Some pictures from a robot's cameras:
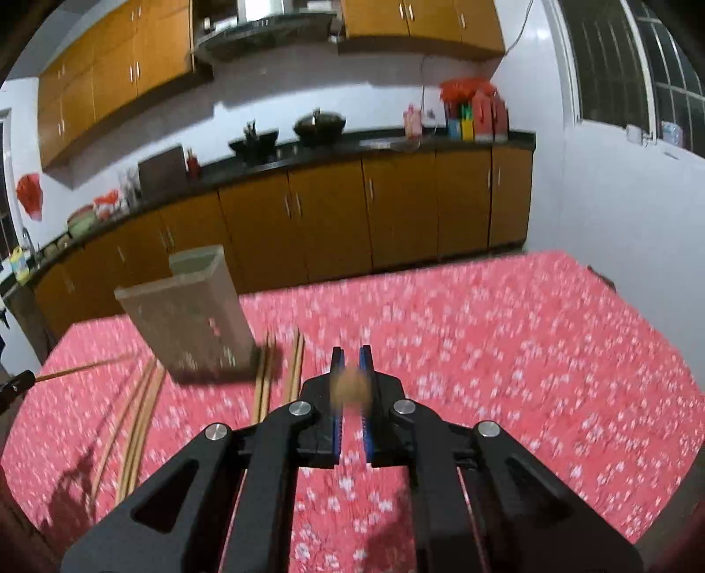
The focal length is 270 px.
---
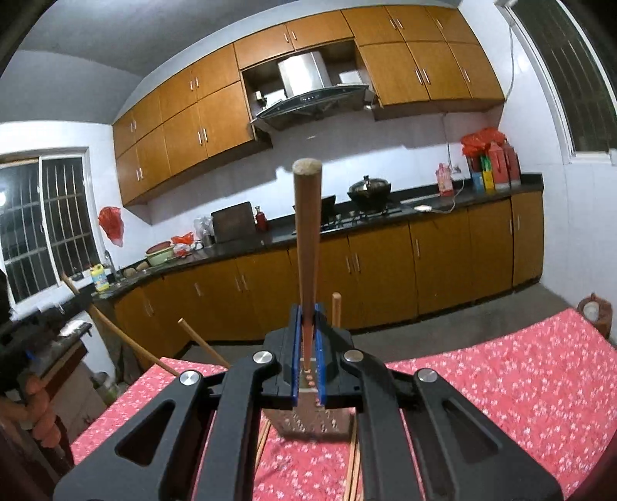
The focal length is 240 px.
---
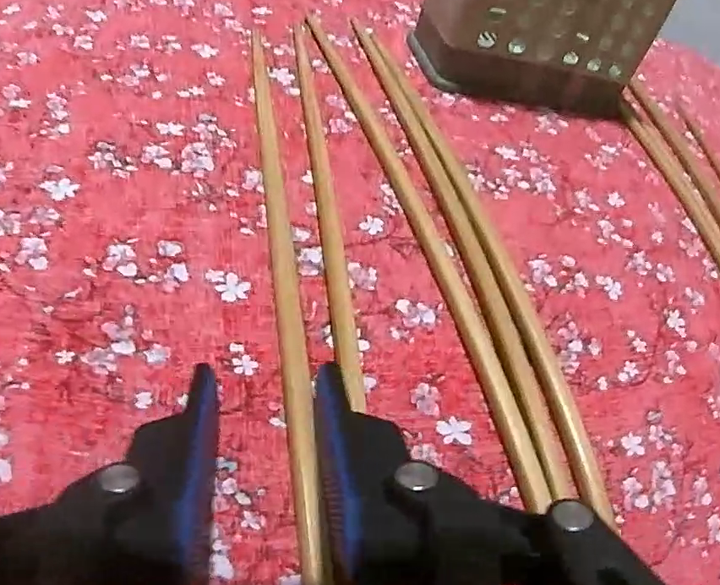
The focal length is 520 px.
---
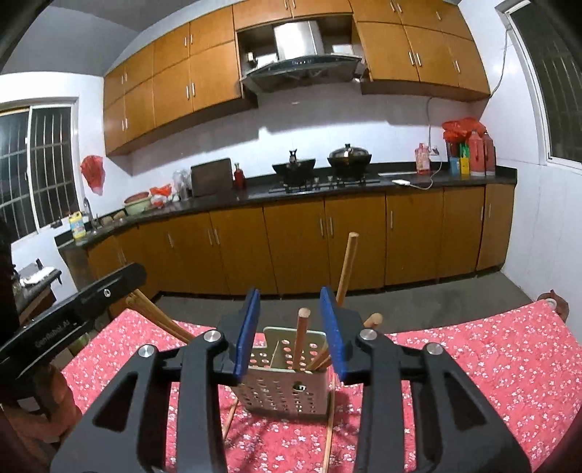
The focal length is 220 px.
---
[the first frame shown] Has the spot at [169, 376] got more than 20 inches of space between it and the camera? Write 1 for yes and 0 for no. 0
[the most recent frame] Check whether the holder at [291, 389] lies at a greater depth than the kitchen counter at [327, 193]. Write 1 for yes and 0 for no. 0
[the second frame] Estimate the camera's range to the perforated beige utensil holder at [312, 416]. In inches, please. 11.1 inches.
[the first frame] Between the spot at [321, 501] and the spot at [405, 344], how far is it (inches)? 8.0 inches.
